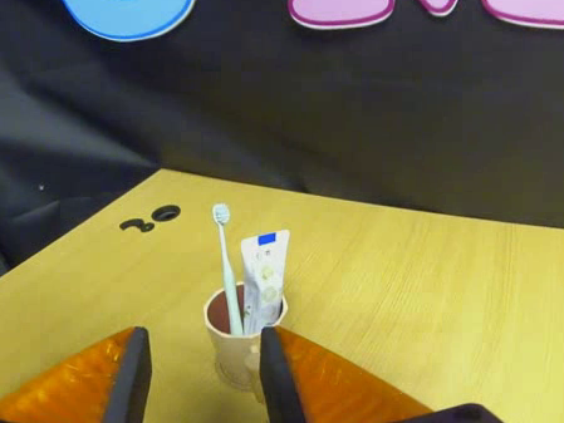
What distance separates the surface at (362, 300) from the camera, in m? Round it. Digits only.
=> 0.48
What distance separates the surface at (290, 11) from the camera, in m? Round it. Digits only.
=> 0.42
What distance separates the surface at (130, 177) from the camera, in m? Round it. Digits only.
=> 0.87
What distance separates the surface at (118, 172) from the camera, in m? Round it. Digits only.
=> 0.86
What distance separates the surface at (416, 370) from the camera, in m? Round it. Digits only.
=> 0.38
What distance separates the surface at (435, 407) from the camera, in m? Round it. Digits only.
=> 0.33
